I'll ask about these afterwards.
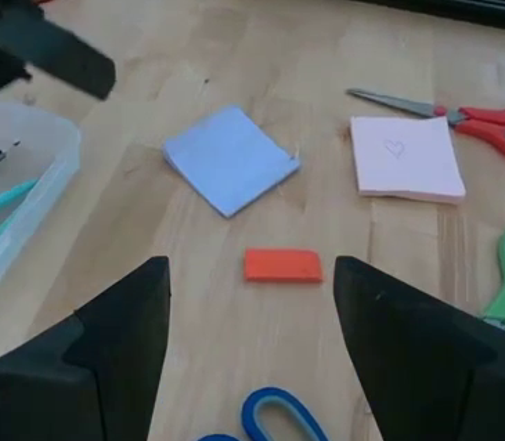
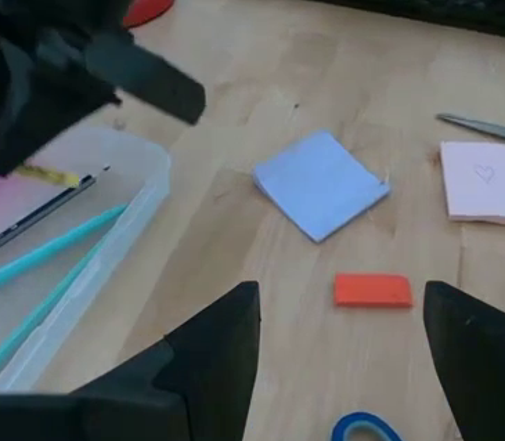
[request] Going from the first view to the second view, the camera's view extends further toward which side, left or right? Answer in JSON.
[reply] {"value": "left"}
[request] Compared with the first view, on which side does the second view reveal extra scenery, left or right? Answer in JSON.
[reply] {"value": "left"}
